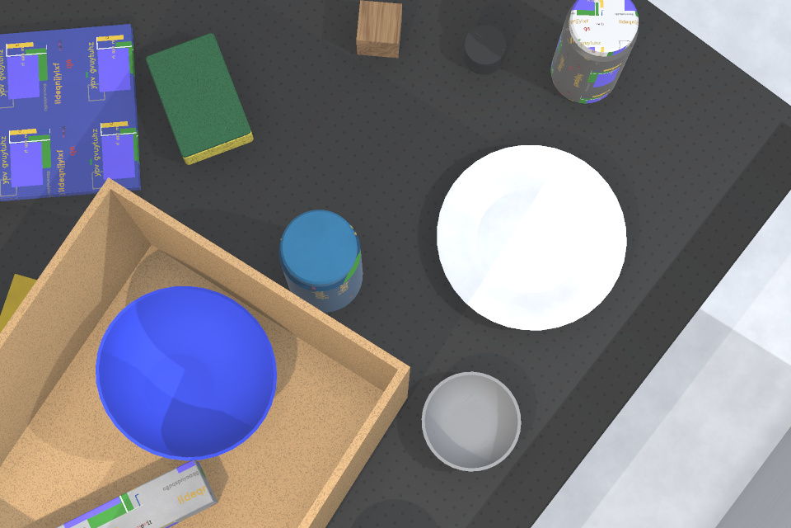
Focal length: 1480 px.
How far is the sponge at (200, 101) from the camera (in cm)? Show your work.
True size ≈ 11.5 cm
Opposite edges: (179, 44), (220, 152)
Size in the image = √((220 − 179)² + (152 − 44)²) = 116 px
Depth = focal length × true size / size in the image = 1480 × 11.5 / 116 = 146.7 cm
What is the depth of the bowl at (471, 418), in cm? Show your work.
True size ≈ 9.2 cm
Opposite edges: (471, 372), (471, 470)
Size in the image = 470 − 372 = 98 px
Depth = focal length × true size / size in the image = 1480 × 9.2 / 98 = 138.9 cm
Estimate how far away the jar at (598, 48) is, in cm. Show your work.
True size ≈ 6.4 cm
Opposite edges: (560, 36), (626, 58)
Size in the image = √((626 − 560)² + (58 − 36)²) = 70 px
Depth = focal length × true size / size in the image = 1480 × 6.4 / 70 = 135.3 cm
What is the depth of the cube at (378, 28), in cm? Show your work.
True size ≈ 4.1 cm
Opposite edges: (358, 27), (400, 31)
Size in the image = √((400 − 358)² + (31 − 27)²) = 42 px
Depth = focal length × true size / size in the image = 1480 × 4.1 / 42 = 144.5 cm
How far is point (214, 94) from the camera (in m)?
1.458
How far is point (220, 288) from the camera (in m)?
1.449
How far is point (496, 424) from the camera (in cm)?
142.1
